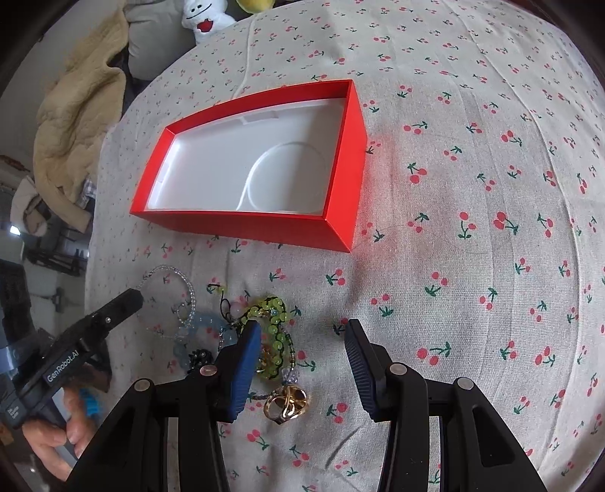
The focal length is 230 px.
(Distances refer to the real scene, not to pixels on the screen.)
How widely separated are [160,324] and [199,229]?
10.5 centimetres

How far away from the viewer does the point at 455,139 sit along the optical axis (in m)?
0.120

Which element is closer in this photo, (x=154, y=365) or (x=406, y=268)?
(x=406, y=268)

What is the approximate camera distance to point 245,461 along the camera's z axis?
0.417 ft

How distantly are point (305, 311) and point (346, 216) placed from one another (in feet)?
0.201

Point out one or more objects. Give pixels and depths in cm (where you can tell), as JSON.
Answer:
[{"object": "pale blue bead bracelet", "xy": [206, 322]}, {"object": "red box", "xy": [340, 204], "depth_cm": 10.5}, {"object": "bed", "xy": [473, 159], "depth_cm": 11.4}, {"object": "clear beaded bracelet", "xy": [178, 282]}]

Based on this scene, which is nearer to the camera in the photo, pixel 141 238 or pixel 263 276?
pixel 263 276

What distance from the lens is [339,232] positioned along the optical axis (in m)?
0.110

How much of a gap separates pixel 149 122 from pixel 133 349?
39.2cm

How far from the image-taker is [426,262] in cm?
11.6

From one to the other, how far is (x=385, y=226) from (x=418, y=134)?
7.7cm

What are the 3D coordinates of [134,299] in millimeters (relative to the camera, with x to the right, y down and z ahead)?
(-141, 28, 156)

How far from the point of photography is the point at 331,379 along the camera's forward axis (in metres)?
0.126

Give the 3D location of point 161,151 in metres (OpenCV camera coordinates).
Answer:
(-0.133, -0.107, 0.169)

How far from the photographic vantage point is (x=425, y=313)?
110mm

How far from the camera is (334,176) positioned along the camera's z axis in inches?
3.63

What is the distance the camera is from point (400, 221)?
0.130 m

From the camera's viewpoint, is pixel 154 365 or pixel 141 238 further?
pixel 141 238
